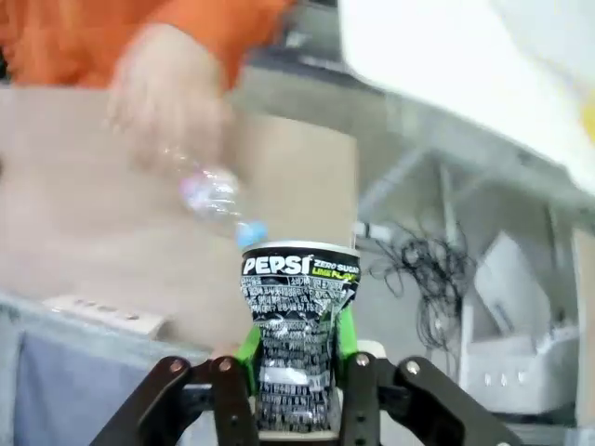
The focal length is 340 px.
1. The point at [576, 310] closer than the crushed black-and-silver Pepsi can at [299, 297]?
No.
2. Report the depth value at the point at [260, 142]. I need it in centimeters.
42.5 cm.
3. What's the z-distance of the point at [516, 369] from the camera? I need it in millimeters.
1025 mm.
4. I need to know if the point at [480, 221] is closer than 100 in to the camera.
Yes.
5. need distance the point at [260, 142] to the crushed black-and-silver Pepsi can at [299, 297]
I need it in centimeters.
33.6 cm.
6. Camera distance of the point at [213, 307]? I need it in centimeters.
34.2 cm.
